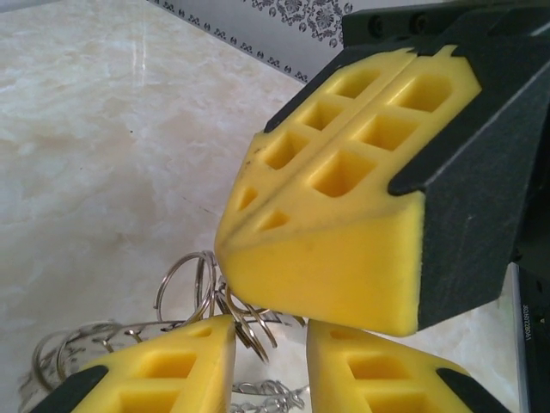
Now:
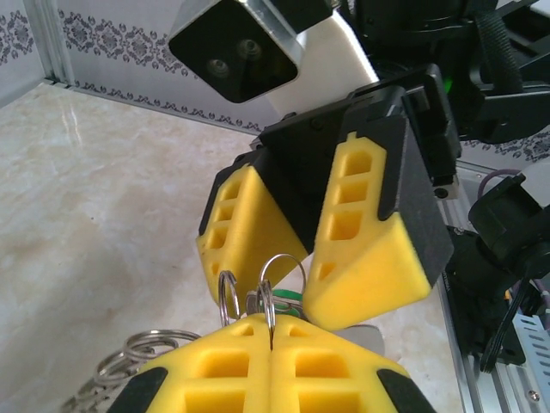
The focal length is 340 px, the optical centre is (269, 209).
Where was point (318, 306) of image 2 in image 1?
moved
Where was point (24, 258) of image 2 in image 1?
[45, 151]
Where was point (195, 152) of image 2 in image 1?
[262, 97]
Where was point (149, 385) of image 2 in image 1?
on the gripper
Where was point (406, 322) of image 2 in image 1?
[468, 361]
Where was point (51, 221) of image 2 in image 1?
[86, 121]
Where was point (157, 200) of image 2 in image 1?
[207, 133]
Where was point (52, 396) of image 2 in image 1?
[26, 312]
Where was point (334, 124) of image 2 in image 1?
moved
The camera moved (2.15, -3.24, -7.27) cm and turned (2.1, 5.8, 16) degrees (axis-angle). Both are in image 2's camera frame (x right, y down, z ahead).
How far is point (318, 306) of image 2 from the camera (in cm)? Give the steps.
Same point in image 1: it moved, so can't triangulate
Depth by eye ≈ 9.8 cm
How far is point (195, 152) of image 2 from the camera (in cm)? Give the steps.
Same point in image 1: (262, 97)
Lens distortion: small
Without the rotation = (262, 97) rotated by (-2.1, -5.8, -16) degrees = (199, 120)
Disparity in y = 120 − 152 = -32 px
Pixels from centre = 120 − 209 = -89 px
Depth = (focal length × move down − pixels from centre × move ahead) ÷ disparity = (340 × (-3.24) − (-89) × (-7.27)) ÷ (-32) = (-1101.6 − 647.03) ÷ (-32) = -1748.63 ÷ (-32) = 54.6 cm
